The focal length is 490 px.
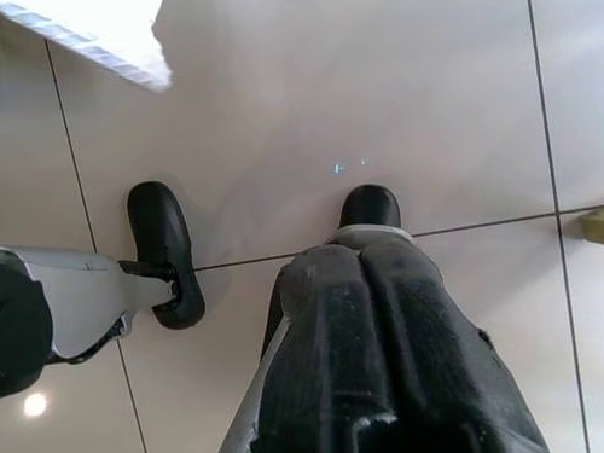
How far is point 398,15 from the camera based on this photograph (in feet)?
1.75

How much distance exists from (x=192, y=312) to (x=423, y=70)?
1.279ft

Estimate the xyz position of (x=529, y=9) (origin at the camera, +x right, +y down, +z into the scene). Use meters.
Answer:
(0.240, -0.230, 0.516)

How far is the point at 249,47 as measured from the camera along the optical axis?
560mm

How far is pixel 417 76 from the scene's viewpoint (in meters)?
0.54

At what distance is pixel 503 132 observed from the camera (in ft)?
1.79

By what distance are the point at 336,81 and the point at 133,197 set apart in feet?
0.89

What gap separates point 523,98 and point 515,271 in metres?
0.20

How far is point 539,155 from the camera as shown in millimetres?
547

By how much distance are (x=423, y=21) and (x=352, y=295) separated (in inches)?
20.89

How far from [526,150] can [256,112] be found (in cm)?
30.9

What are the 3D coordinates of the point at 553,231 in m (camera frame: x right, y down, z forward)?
(0.285, 0.005, 0.560)

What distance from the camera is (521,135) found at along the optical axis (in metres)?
0.55

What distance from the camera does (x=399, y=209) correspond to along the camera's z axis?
558 millimetres

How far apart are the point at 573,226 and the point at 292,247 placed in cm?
32.2

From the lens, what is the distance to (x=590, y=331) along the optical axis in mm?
572

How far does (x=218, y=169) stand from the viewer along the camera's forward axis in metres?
0.61

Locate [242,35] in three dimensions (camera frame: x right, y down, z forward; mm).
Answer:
(-69, -221, 557)
